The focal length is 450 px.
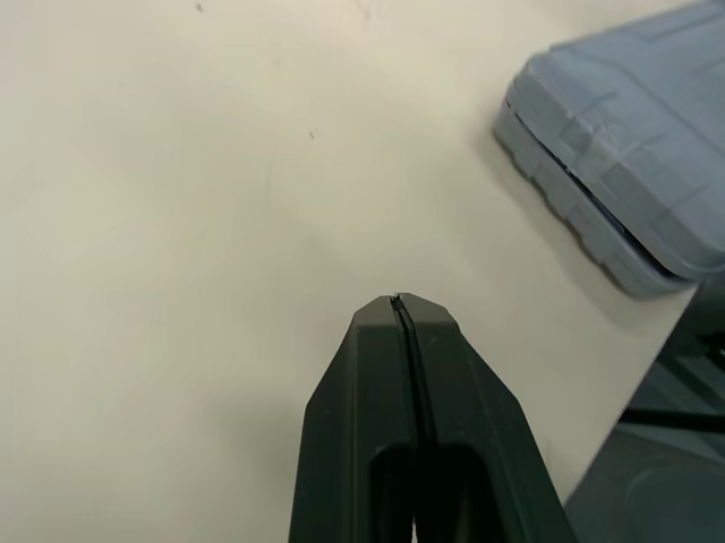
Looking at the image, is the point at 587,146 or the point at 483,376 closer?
the point at 483,376

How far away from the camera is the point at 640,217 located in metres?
0.170

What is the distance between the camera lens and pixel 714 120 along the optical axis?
185 millimetres

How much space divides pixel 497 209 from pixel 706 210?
0.076m

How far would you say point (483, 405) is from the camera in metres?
0.062

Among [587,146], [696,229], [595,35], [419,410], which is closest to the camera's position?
[419,410]

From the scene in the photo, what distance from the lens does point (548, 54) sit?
7.47 inches

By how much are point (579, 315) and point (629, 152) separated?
0.221 feet

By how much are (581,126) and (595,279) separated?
6.5 centimetres

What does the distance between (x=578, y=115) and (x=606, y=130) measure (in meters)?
0.013

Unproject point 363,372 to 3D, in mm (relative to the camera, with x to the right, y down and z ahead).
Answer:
(0, 14, 64)

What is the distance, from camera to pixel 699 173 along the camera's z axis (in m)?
0.168

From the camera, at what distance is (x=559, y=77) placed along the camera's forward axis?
7.28 inches

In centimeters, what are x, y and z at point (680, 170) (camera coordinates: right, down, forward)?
(12.4, -4.2, 16.8)

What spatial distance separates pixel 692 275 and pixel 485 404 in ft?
0.499

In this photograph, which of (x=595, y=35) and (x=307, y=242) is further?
(x=595, y=35)

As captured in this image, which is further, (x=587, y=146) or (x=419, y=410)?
(x=587, y=146)

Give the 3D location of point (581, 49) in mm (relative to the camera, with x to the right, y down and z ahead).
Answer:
(99, -102, 195)

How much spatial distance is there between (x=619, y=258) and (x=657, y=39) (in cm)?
11.4

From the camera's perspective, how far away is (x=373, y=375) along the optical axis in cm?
6.4

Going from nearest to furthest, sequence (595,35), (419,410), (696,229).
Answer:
(419,410) < (696,229) < (595,35)

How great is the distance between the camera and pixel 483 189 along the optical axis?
20.0cm

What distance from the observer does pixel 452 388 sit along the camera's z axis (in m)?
0.063
